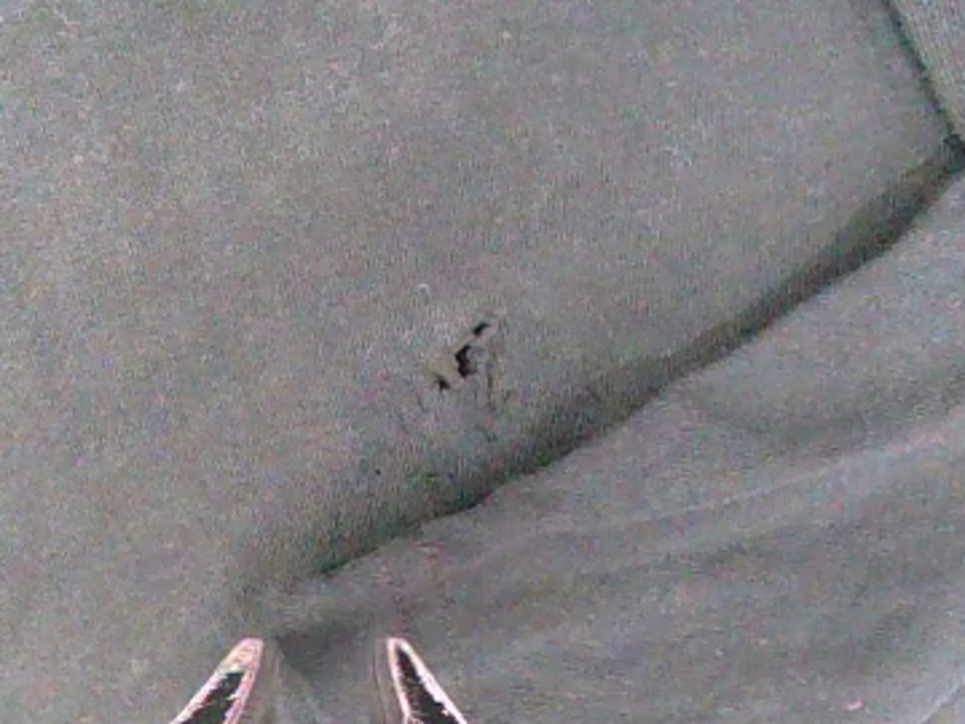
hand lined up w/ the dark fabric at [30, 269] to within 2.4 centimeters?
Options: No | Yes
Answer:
No
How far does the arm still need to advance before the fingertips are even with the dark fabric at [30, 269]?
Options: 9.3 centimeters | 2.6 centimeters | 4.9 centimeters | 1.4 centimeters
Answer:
2.6 centimeters
